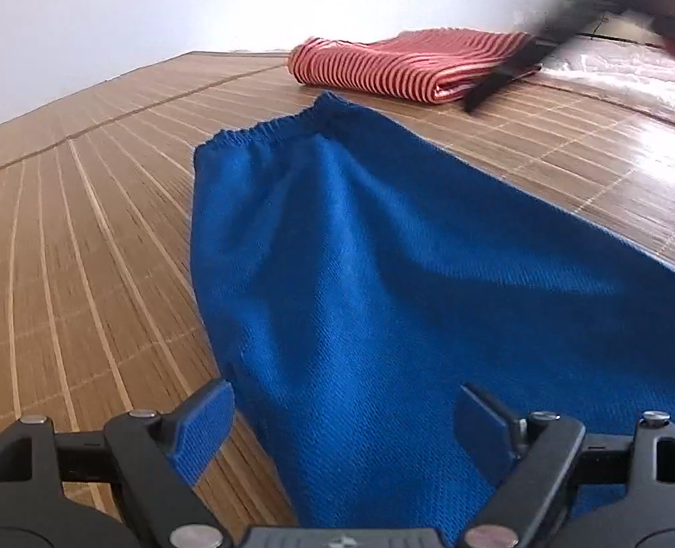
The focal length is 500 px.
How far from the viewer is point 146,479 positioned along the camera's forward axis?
0.075 metres

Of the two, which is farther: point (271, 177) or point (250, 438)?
point (271, 177)

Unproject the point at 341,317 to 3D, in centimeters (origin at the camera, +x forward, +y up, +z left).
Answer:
(22.6, -2.0, -0.2)

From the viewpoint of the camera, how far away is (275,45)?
1.789 metres

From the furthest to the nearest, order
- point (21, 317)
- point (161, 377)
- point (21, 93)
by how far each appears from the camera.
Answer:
point (21, 93) → point (21, 317) → point (161, 377)

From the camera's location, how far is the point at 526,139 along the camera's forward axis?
38.8 cm

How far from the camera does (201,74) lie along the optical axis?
1.011 m

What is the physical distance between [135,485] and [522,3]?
10.358ft

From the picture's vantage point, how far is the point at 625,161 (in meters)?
0.338

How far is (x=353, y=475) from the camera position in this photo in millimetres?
159

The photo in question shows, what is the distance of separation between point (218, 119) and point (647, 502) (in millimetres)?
616

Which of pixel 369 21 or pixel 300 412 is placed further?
pixel 369 21

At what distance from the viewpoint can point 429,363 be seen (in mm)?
201

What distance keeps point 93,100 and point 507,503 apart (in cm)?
129.9

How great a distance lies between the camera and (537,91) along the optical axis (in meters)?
0.508

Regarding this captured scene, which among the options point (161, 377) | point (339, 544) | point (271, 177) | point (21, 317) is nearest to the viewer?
point (339, 544)

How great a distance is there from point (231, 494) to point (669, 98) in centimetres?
55.4

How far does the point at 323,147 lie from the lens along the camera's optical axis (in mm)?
358

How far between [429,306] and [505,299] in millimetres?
36

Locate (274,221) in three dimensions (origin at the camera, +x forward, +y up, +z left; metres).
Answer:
(0.300, 0.032, 0.038)

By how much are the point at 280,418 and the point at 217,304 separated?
0.277 ft

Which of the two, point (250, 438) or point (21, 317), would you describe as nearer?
point (250, 438)

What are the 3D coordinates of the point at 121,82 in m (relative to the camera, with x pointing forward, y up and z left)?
(1.264, 0.555, 0.625)
